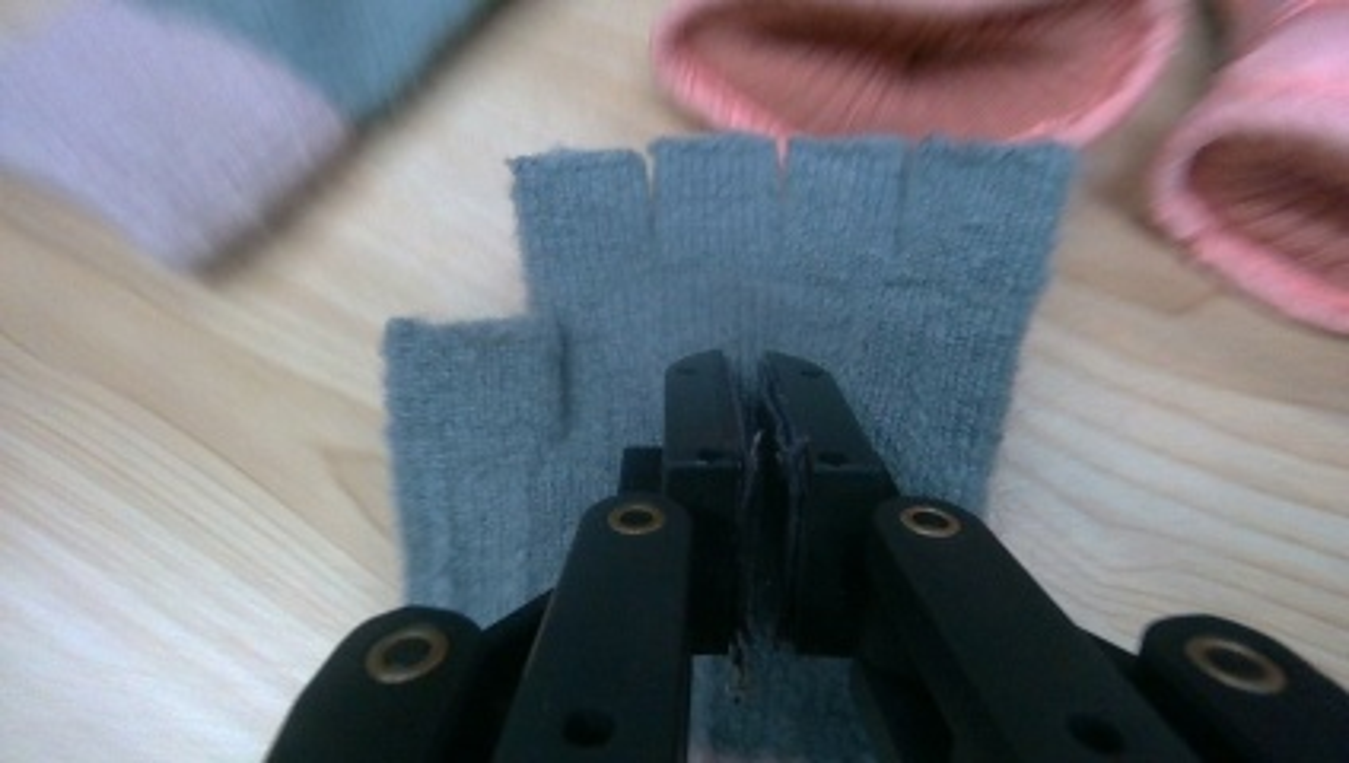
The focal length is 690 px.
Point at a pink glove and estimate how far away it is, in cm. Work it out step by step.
Position in the image: (1003, 71)
Edge pixels: (657, 71), (1156, 71)
Apparent size = 1156 − 657 = 499 px
True size ≈ 9.9 cm
Distance = focal length × true size ÷ apparent size = 690 × 9.9 ÷ 499 = 13.7 cm
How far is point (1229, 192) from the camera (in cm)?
14.5
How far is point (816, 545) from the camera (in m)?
0.076
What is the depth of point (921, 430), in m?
0.111
